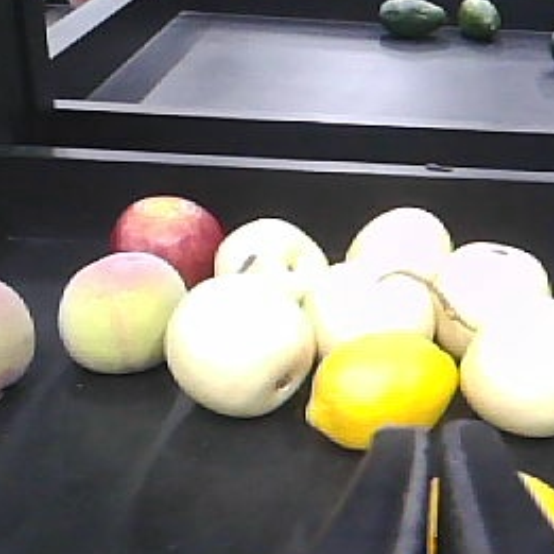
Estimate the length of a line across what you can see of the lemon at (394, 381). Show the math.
Actual size ≈ 8.8 cm
Edges: (306, 410), (453, 363)
Apparent size = √((453 - 306)² + (410 - 363)²) = 154 px
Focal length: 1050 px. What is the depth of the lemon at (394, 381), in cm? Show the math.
Depth = focal length · actual size / apparent size = 1050 · 8.8 / 154 = 60.0 cm
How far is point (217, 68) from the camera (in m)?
1.286
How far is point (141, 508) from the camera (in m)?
0.546
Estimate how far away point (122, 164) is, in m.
0.813
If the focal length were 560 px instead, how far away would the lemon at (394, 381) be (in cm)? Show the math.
Depth = focal length · actual size / apparent size = 560 · 8.8 / 154 = 32.0 cm
